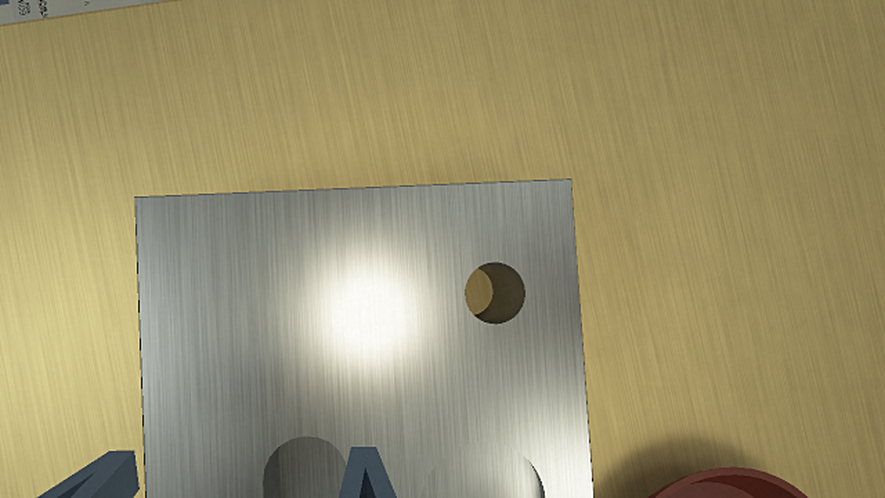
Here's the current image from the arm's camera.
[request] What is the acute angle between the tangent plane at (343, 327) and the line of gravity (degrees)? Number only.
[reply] 90
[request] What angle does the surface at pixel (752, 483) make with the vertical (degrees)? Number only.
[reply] 27
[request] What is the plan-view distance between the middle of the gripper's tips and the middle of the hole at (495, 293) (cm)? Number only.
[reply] 6.9
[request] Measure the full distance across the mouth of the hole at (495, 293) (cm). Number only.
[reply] 2.0
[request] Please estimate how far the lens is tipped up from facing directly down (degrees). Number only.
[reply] 8
